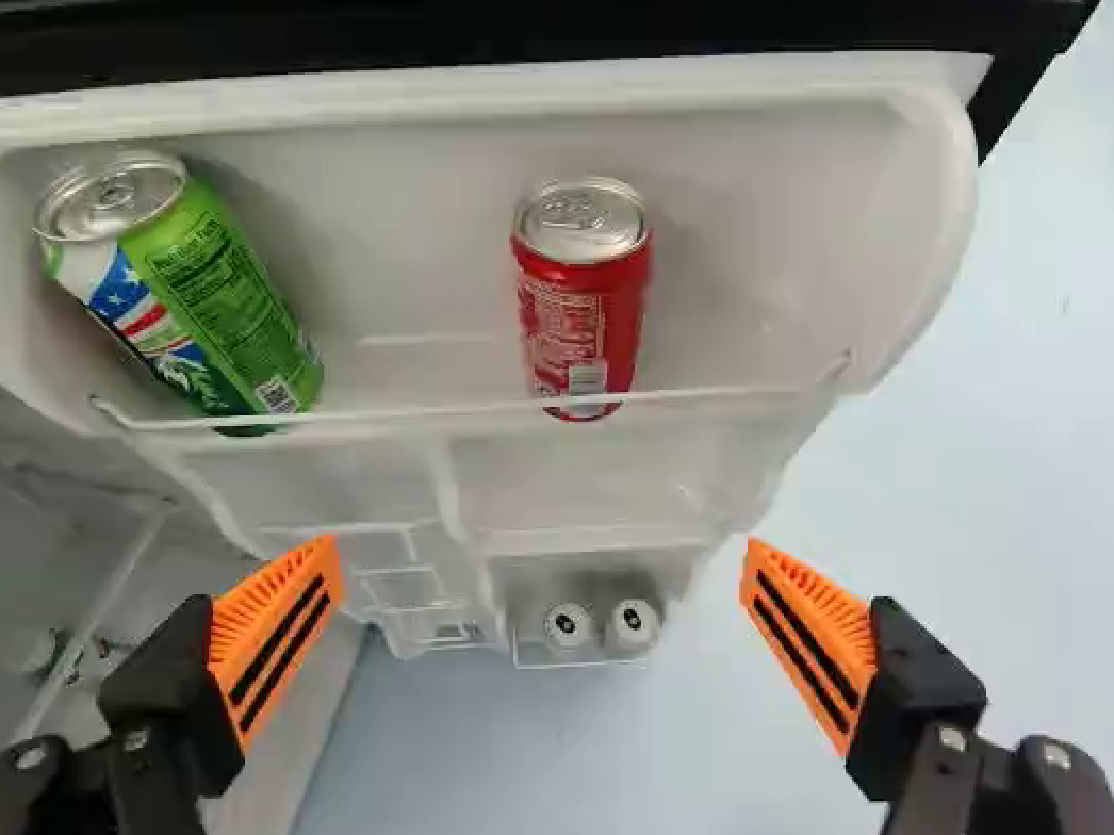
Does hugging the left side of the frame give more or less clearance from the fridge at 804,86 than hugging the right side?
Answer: more
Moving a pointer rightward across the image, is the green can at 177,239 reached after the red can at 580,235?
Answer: no
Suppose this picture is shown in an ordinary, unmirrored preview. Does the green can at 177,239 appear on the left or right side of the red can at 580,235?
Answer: left
